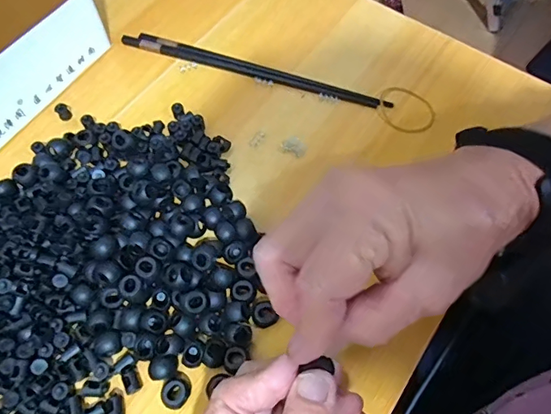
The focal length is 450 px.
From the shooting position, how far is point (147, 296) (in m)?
0.297

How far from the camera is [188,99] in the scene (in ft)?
1.269

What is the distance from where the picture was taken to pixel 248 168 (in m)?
0.356

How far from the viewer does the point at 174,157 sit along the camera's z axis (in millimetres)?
349

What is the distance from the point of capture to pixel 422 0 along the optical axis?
1.182 metres

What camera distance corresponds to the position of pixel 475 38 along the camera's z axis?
3.873ft

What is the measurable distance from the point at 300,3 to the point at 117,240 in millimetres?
300

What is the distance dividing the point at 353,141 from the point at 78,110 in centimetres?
23.4

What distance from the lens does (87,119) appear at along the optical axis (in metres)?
0.363

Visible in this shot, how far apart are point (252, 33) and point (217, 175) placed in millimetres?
166

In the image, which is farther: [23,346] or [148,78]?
[148,78]

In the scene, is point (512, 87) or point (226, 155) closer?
point (226, 155)

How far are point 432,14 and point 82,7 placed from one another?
1.069 metres

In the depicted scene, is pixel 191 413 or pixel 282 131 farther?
pixel 282 131

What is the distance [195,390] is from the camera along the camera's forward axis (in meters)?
0.285

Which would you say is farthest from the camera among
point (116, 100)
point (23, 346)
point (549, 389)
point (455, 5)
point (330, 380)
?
point (455, 5)

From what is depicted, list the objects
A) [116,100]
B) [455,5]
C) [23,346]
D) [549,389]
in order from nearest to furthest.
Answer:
[23,346] < [549,389] < [116,100] < [455,5]

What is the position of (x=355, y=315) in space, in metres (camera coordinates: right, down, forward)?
(0.037, 0.050, 0.207)

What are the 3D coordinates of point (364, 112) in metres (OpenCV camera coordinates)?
(0.077, -0.081, 0.382)

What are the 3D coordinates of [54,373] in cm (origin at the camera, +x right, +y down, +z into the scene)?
(-13.7, 10.3, 27.8)

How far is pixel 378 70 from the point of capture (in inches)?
15.64

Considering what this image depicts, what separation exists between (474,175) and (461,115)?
7.68 inches

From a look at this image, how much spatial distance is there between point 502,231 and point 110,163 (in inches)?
10.81
